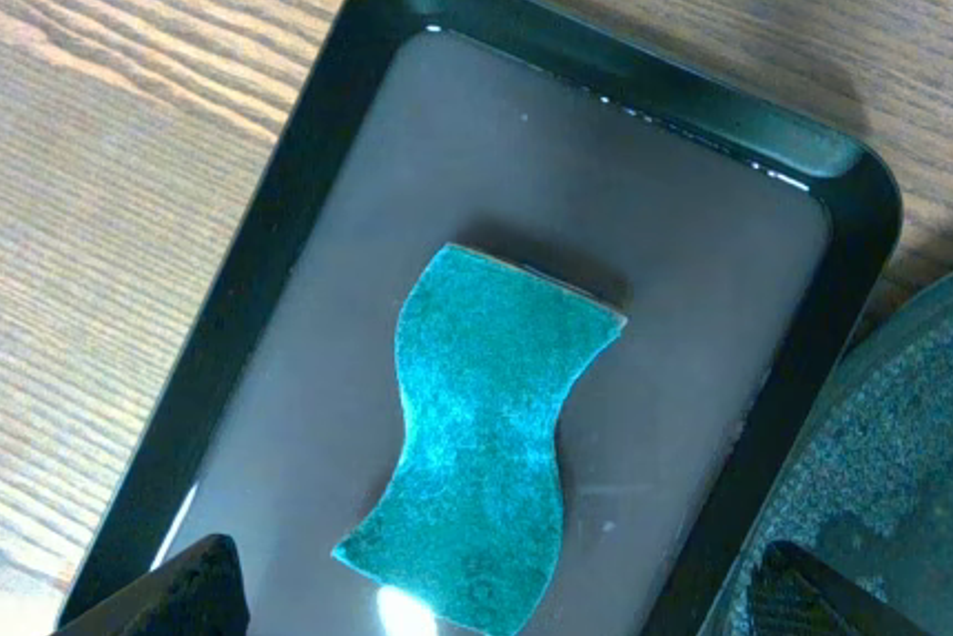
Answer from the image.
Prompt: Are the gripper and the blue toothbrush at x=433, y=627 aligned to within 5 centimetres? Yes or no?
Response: Not found.

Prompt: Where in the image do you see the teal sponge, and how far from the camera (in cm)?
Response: x=482, y=444, 24 centimetres

